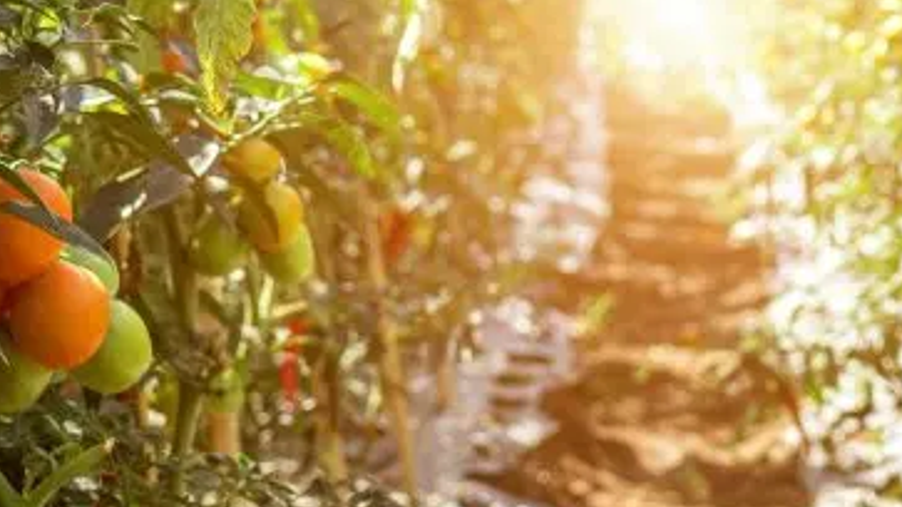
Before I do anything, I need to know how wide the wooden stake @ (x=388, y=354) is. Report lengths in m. 0.02
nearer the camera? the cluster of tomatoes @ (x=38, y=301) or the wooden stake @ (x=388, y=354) cluster of tomatoes
